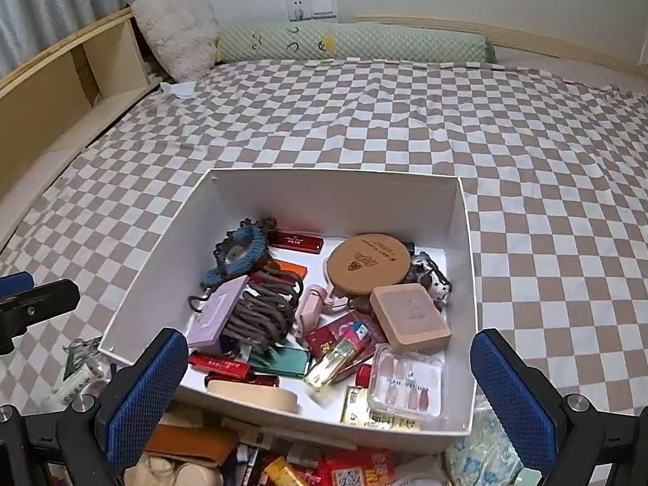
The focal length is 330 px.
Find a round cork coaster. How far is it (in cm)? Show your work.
Location: (368, 264)
Edges: (327, 279), (406, 247)
Apparent span = √((406 - 327)² + (279 - 247)²) = 85 px
Actual span ≈ 10.0 cm
Distance = focal length × actual span / apparent span = 330 × 10.0 / 85 = 38.8 cm
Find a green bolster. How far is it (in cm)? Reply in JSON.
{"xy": [355, 45], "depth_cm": 90.2}
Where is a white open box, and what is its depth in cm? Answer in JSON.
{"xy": [466, 253], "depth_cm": 28.3}
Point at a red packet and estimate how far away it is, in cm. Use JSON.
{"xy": [355, 475], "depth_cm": 23.3}
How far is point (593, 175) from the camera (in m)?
0.479
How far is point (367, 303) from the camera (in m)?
0.351
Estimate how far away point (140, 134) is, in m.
0.709
